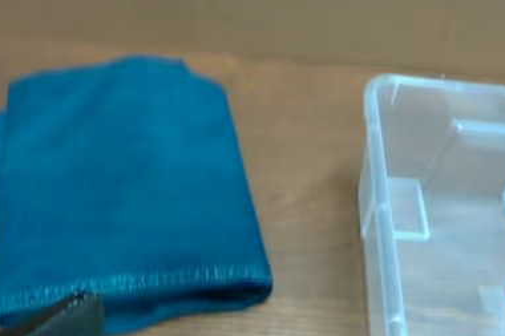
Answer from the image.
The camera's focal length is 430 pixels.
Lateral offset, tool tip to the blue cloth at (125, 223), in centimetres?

15.3 cm to the left.

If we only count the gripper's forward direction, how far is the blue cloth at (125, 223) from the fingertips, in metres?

~0.230 m.

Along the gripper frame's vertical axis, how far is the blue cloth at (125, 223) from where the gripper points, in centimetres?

13.0 cm down.

